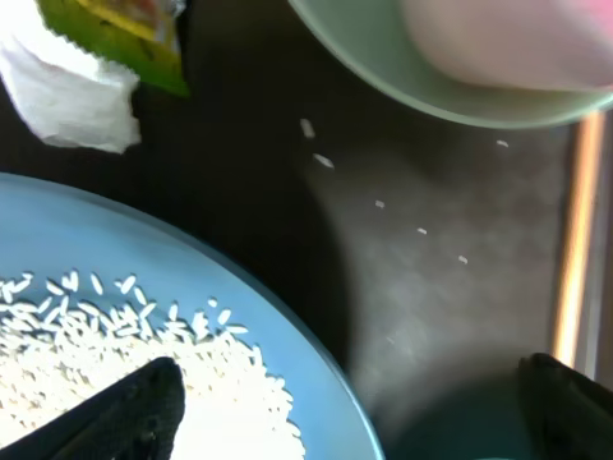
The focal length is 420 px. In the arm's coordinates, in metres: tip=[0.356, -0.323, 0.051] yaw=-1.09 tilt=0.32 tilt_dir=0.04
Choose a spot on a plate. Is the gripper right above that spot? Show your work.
Plate: pixel (22, 224)
Where the gripper would land: (325, 303)
Offset right in the image: about -0.089 m
Offset up in the image: about 0.031 m
Image right, in the arm's axes = (cos(yaw), sin(yaw)) = (cos(-1.09), sin(-1.09)) = (0.462, -0.887)
Image up, in the arm's axes = (-sin(yaw), cos(yaw)) = (0.887, 0.462)
Move = offset right * image right + offset up * image up = -0.089 * (0.462, -0.887) + 0.031 * (0.887, 0.462) = (-0.014, 0.093) m
New position = tip + move = (0.356, -0.323) + (-0.014, 0.093) = (0.342, -0.230) m
Length of the move = sqrt((-0.014)^2 + 0.093^2) = 0.094 m
Lined up (within 0.02 m)? 0.094 >= 0.02, so no
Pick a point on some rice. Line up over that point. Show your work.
Rice: pixel (28, 362)
Where the gripper would land: (325, 303)
Offset right in the image: about -0.097 m
Offset up in the image: about -0.016 m
Image right, in the arm's axes = (cos(yaw), sin(yaw)) = (cos(-1.09), sin(-1.09)) = (0.462, -0.887)
Image up, in the arm's axes = (-sin(yaw), cos(yaw)) = (0.887, 0.462)
Move = offset right * image right + offset up * image up = -0.097 * (0.462, -0.887) + (-0.016) * (0.887, 0.462) = (-0.059, 0.079) m
New position = tip + move = (0.356, -0.323) + (-0.059, 0.079) = (0.297, -0.244) m
Length of the move = sqrt((-0.059)^2 + 0.079^2) = 0.099 m
Lined up already (within 0.02 m)? 0.099 >= 0.02, so no
